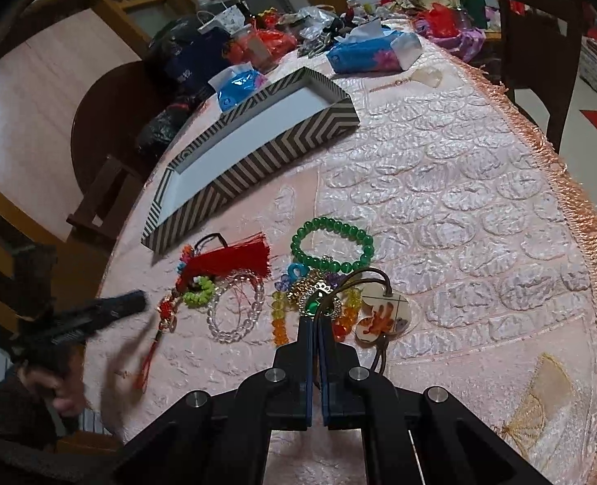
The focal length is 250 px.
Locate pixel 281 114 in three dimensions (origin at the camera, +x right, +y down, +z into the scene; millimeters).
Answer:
(-28, -205, 368)

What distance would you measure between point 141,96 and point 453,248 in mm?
1666

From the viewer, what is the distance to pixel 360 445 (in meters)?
0.104

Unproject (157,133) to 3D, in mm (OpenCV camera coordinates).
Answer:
(-596, -466, 873)

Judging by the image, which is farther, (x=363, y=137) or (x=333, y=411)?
(x=363, y=137)

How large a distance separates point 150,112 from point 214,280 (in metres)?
1.453

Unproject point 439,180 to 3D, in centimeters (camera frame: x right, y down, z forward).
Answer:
(10.8, -5.0, 17.0)

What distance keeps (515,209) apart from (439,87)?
0.651 feet

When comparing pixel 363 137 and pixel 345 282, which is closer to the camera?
pixel 345 282

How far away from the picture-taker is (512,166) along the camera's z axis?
0.457ft

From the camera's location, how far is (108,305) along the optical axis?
0.633ft

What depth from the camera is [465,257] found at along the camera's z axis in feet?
0.433

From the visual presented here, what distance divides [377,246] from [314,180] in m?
0.104

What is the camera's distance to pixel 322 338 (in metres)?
0.099

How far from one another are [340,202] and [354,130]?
0.349 ft

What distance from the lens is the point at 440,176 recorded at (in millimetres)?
171

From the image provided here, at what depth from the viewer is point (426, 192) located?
0.171 m

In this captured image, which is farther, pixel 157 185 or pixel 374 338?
pixel 157 185

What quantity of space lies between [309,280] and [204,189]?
0.177 metres

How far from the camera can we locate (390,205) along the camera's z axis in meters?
0.182

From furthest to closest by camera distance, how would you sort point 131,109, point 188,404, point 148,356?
point 131,109, point 148,356, point 188,404

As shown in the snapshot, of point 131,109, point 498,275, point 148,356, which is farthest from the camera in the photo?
point 131,109

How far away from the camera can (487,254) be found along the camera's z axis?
0.125 m
